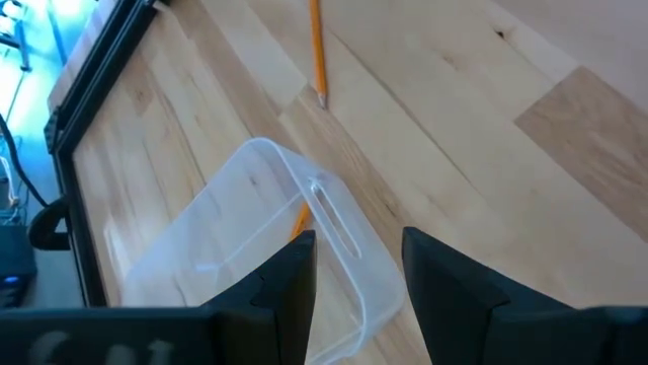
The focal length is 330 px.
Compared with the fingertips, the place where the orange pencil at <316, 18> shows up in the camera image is higher.
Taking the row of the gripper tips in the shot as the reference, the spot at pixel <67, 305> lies below it.
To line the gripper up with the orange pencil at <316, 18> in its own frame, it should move 21 mm to the left and 97 mm up.
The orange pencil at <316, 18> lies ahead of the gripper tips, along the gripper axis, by 236 mm.
